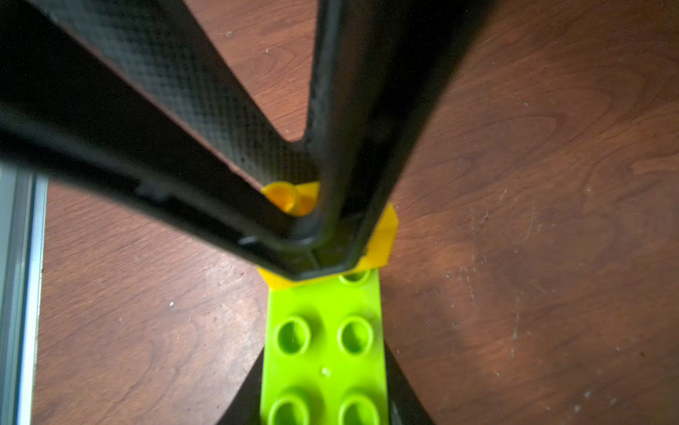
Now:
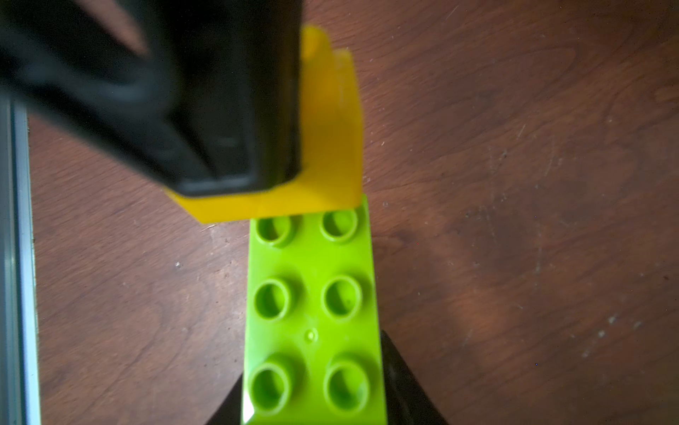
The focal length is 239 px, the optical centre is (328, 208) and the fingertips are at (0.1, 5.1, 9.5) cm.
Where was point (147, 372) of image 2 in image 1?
[133, 412]
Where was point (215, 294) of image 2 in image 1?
[204, 337]
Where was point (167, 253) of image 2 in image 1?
[163, 292]
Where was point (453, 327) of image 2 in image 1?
[430, 389]
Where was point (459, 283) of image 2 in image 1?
[437, 344]
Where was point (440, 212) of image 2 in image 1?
[422, 270]
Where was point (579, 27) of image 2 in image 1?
[560, 97]
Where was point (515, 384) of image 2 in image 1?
out of view
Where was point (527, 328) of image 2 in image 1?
[503, 396]
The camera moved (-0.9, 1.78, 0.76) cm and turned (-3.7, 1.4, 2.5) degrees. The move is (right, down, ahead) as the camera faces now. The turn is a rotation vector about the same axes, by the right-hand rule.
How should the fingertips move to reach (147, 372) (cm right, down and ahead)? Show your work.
In image 1: (133, 412)
Lens distortion: small, but non-square pixels can throw off triangulation
Depth by eye ≈ 11.8 cm
Right of the camera ≈ -8.9 cm
Down from the camera ≈ 7.6 cm
From the fingertips = (right, down, depth) − fingertips = (-8.9, 7.6, 11.8) − (0.1, 5.1, 9.5) = (-9.0, 2.5, 2.3) cm
Would closing now pinch that exact spot? no
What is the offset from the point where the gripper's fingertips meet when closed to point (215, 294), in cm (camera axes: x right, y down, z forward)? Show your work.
In image 1: (204, 337)
Lens distortion: small, but non-square pixels can throw off triangulation
Depth by eye ≈ 12.3 cm
Right of the camera ≈ -5.8 cm
Down from the camera ≈ 4.1 cm
From the fingertips = (right, down, depth) − fingertips = (-5.8, 4.1, 12.3) − (0.1, 5.1, 9.5) = (-5.9, -1.0, 2.8) cm
Would closing now pinch that exact spot? no
